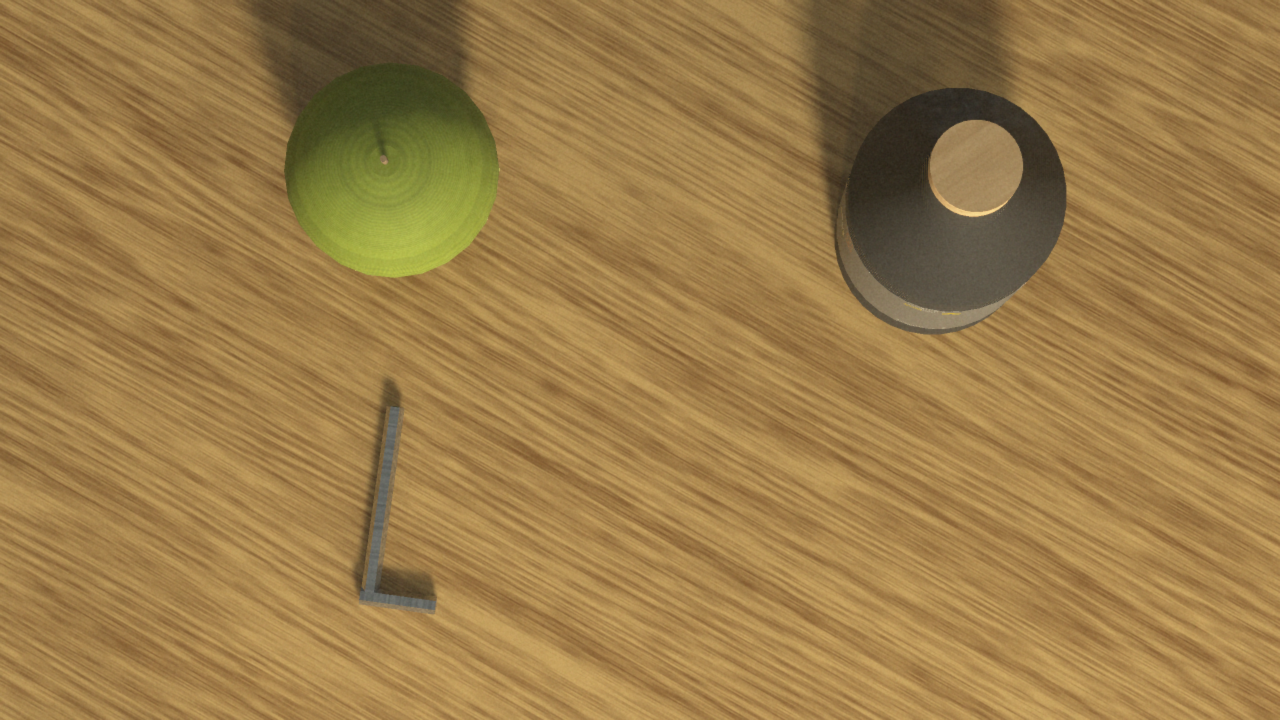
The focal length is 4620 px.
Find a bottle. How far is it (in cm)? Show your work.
Pixel: (948, 210)
Edges: (849, 175), (1052, 249)
Size in the image = sqrt((1052 - 849)^2 + (249 - 175)^2) = 216 px
Real size ≈ 7.5 cm
Distance from the camera = focal length * real size / size in the image = 4620 * 7.5 / 216 = 160.4 cm
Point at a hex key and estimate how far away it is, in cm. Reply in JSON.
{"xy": [381, 527], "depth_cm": 178.5}
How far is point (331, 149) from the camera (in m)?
1.728
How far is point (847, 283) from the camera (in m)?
1.786
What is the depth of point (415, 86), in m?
1.736
